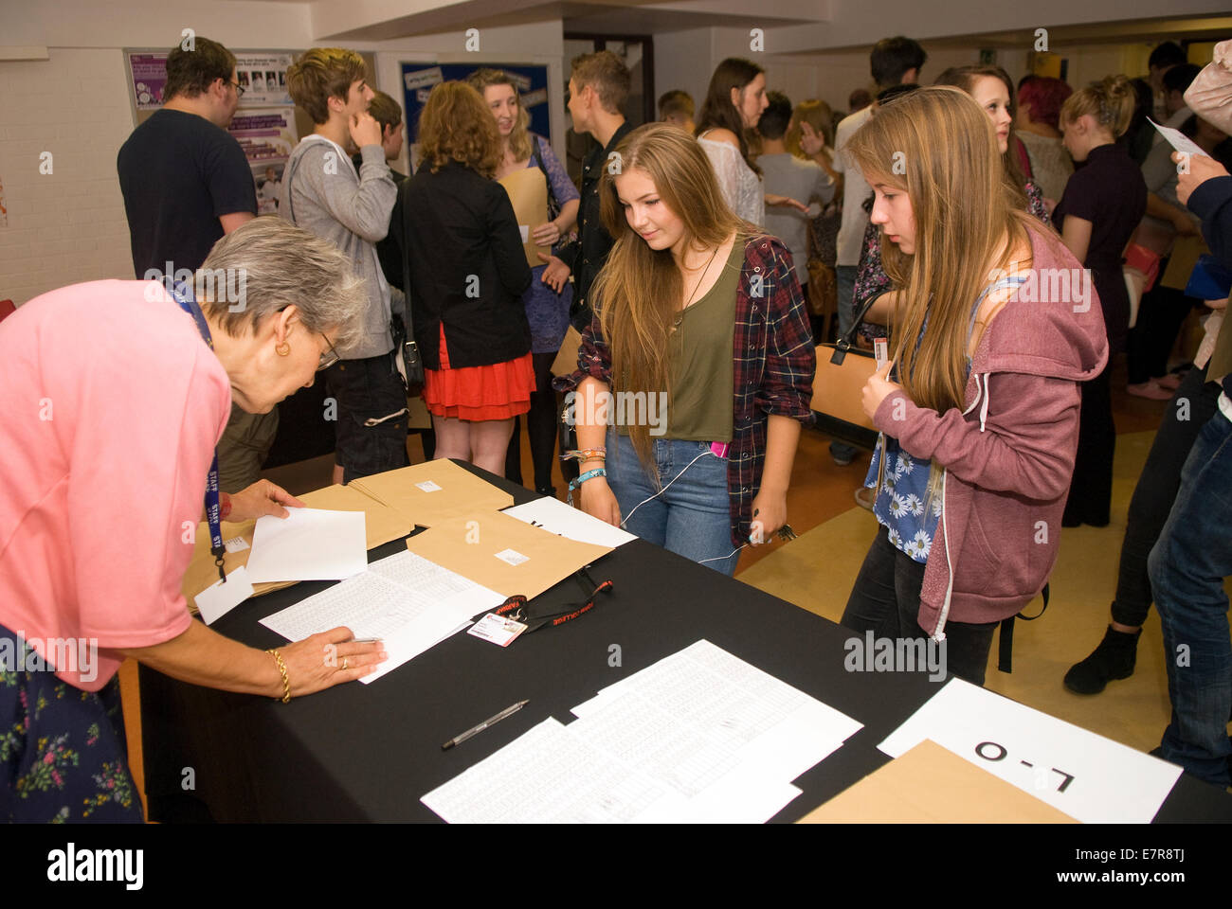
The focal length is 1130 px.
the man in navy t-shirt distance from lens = 2.79 meters
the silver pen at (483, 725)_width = 0.01 meters
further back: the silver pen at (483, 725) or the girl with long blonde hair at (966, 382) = the girl with long blonde hair
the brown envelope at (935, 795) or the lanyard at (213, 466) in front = the brown envelope
